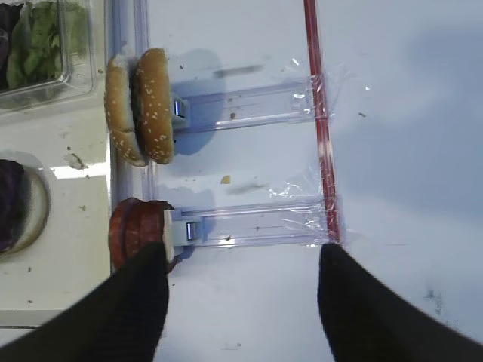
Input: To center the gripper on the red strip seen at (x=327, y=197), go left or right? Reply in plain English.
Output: Going by the photo, right.
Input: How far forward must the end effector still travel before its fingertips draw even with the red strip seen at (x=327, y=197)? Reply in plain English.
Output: Still 18.5 centimetres.
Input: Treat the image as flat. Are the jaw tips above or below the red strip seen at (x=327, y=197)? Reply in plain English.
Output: The jaw tips appear below the red strip seen at (x=327, y=197) in the image.
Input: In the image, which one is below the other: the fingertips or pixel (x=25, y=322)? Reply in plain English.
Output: In the image, pixel (x=25, y=322) is below the fingertips.
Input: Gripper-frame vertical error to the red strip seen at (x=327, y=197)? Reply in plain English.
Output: It's 6.4 centimetres down in the gripper's frame.
